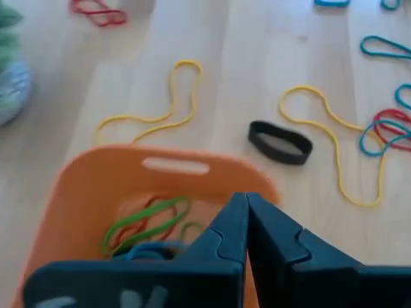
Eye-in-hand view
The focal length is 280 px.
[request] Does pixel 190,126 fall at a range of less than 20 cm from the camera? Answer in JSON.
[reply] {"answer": false}
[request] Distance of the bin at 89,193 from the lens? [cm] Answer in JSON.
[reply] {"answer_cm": 20.5}
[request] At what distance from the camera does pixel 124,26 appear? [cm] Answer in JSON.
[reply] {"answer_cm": 33.9}
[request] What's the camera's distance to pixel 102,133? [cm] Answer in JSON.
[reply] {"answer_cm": 28.2}
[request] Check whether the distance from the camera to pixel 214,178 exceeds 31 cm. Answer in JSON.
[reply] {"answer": false}
